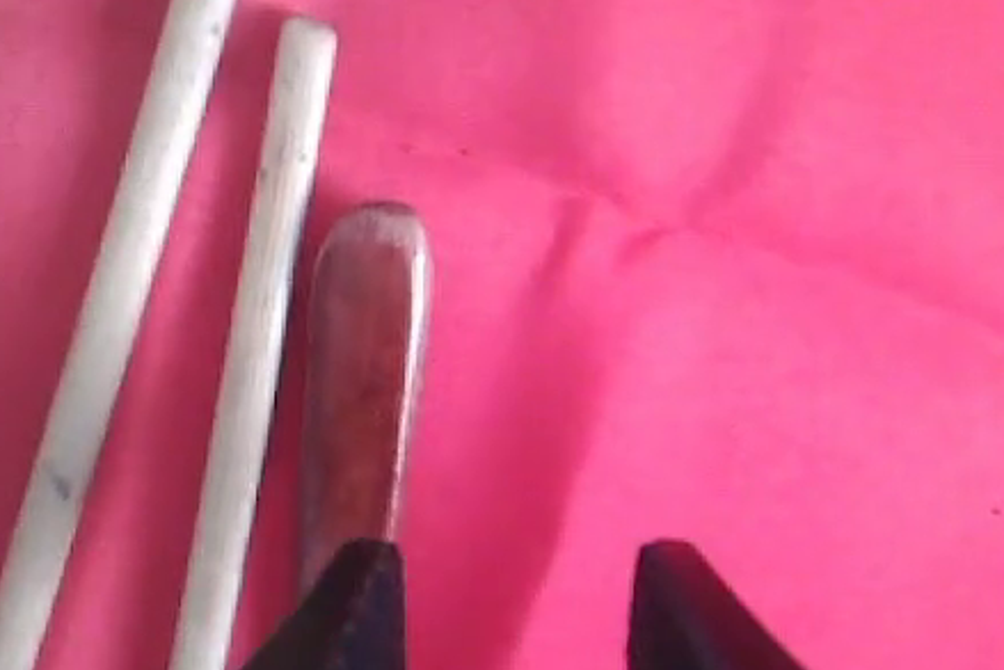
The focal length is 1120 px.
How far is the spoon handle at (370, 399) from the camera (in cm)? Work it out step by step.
True size ≈ 1.4 cm
Endpoints: (304, 396), (414, 402)
Size in the image = √((414 − 304)² + (402 − 396)²) = 110 px
Depth = focal length × true size ÷ size in the image = 1120 × 1.4 ÷ 110 = 14.3 cm
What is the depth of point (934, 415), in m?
0.164
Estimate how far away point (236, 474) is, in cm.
14.5
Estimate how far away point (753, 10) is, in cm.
15.4
